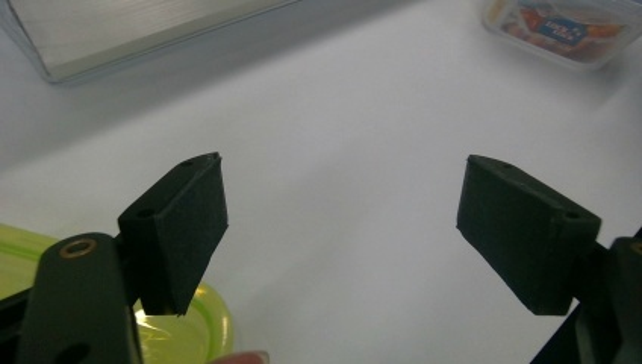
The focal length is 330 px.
Measured from the camera, the green box at (190, 325) is 0.156 metres away.
Measured from the camera, point (388, 31) is 0.280 metres away.
Measured from the camera, point (35, 222) is 0.167 metres away.
Measured from the camera, point (314, 90) is 0.237 metres away.
Measured from the camera, point (161, 213) is 0.071 metres away.
Measured from the camera, point (512, 237) is 0.085 metres away.
Point (532, 243) lies at roughly 0.079 metres from the camera.
